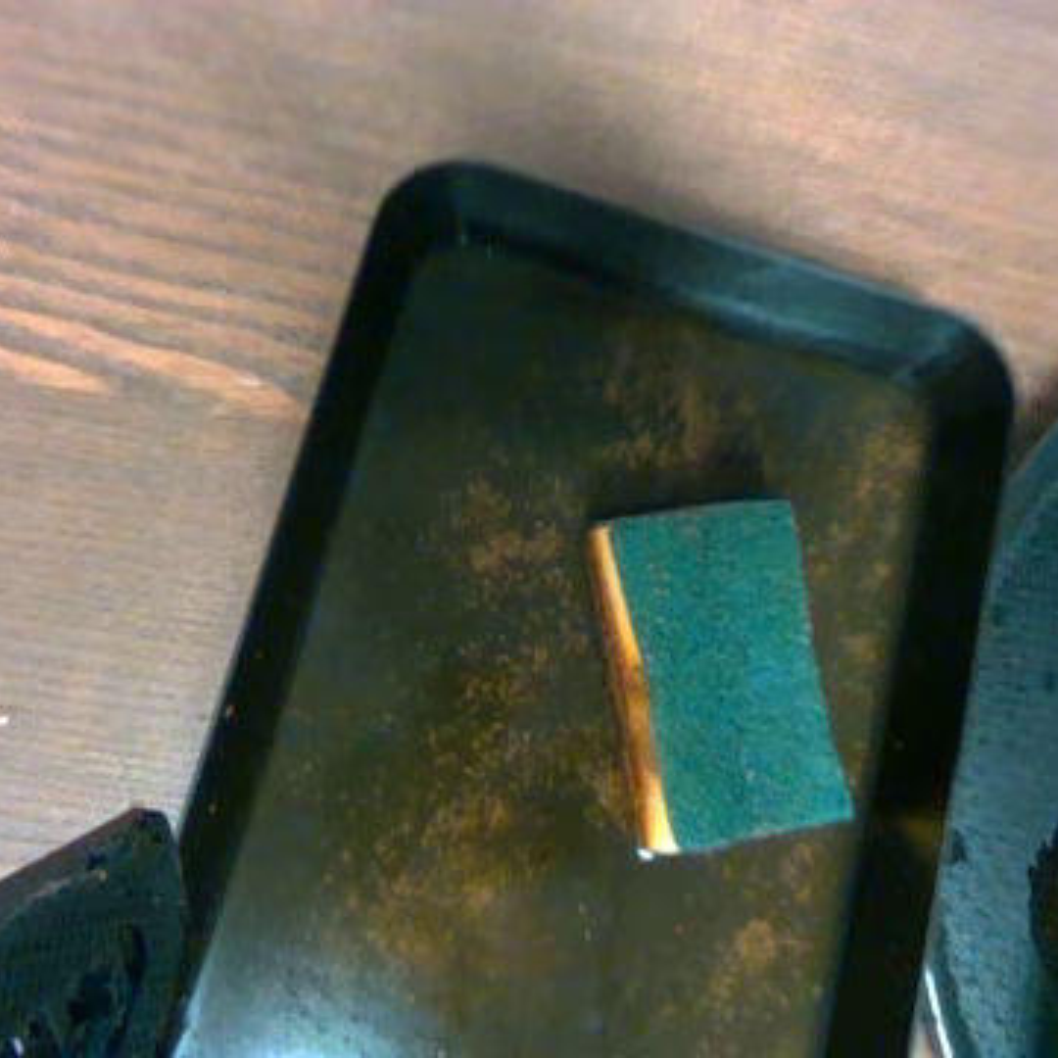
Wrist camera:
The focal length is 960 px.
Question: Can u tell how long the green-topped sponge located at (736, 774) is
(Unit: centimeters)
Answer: 8.6 centimeters end to end.

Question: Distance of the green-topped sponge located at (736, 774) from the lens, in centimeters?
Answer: The depth is 24.7 centimeters.

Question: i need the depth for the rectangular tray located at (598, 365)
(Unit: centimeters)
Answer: Approximately 29.2 centimeters.

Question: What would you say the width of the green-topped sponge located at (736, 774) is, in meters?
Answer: Looks like 0.052 meters.

